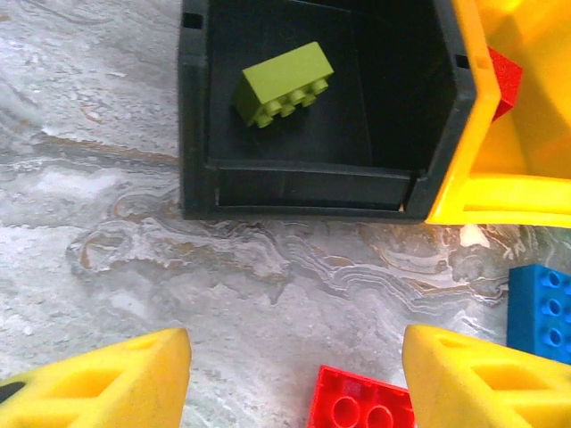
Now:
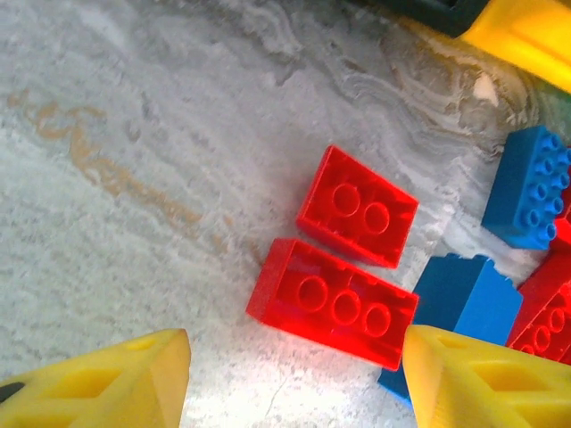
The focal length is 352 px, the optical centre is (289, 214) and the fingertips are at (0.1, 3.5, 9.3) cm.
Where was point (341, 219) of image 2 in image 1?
out of view
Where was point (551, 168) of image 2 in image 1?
[559, 309]
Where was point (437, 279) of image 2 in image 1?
out of view
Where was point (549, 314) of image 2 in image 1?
out of view
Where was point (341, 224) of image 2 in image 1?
out of view
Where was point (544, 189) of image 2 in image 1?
[558, 333]
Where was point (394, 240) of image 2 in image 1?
out of view
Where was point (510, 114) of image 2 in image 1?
[506, 249]
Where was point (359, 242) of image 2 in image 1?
out of view
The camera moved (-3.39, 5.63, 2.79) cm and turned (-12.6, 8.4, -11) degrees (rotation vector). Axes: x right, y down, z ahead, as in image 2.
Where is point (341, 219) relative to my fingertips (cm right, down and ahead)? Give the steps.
In image 1: out of view, so can't triangulate
Estimated depth ≈ 13.7 cm
Right of the camera = (x - centre x) * depth / focal length = (341 - 289) * 13.7 / 352 = 2.0 cm
Down from the camera = (y - centre y) * depth / focal length = (219 - 214) * 13.7 / 352 = 0.2 cm
From the fingertips = (right, down, depth) - fingertips = (2.0, 0.2, 13.7) - (0.1, 3.5, 9.3) = (1.9, -3.3, 4.4) cm
If I closed now, would that point be between the fingertips? no
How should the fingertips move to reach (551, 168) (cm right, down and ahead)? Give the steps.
In image 1: (559, 309)
Lens distortion: small
With the camera's turn undone = (559, 309) rotated by (12.6, -8.4, 11) degrees = (463, 263)
Shift in y = 263 - 168 = 95 px
Pixels from centre = 263 - 214 = 49 px
Depth = (focal length * move down - pixels from centre * move ahead) / shift = (352 * 5.63 - 49 * 2.79) / 95 = (1981.76 - 136.71) / 95 = 1845.05 / 95 = 19.4 cm
Right of the camera ≈ 14.7 cm
Down from the camera ≈ -2.6 cm
From the fingertips = (right, down, depth) - fingertips = (14.7, -2.6, 19.4) - (0.1, 3.5, 9.3) = (14.6, -6.1, 10.1) cm
If I closed now, would that point be between the fingertips? no
